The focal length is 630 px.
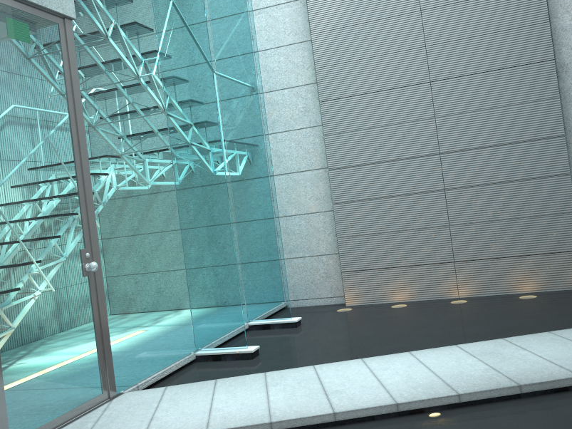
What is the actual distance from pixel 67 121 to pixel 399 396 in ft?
7.01

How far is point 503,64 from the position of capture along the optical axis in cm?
519

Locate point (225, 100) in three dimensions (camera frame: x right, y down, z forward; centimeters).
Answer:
(-50, -94, 516)

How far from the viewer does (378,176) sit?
18.3 feet

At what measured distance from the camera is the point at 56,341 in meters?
3.03

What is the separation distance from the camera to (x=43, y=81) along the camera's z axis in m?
3.14

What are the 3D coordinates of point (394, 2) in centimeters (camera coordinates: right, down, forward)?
(94, -184, 544)

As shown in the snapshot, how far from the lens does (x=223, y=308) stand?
422 cm

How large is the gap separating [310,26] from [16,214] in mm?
3615

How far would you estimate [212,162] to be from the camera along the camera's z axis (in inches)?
165

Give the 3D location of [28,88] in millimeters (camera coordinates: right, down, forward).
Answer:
(-1244, -607, 3026)

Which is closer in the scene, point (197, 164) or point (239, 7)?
point (197, 164)

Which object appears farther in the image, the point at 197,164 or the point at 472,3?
the point at 472,3

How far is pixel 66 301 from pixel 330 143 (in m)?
3.15

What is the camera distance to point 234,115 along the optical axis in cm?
515

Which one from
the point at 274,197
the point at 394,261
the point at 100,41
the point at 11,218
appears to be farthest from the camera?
the point at 394,261

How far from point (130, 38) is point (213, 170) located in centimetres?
99

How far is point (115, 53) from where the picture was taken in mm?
3770

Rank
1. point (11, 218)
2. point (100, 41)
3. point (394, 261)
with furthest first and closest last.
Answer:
1. point (394, 261)
2. point (100, 41)
3. point (11, 218)

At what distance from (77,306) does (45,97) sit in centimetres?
106

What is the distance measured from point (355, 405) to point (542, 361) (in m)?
0.98

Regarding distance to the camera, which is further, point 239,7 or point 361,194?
point 361,194

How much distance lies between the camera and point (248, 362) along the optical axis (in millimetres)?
4050
